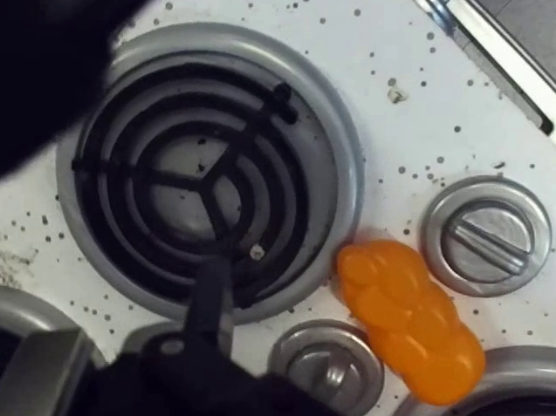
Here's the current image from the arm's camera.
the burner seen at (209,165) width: 4.6 inches.
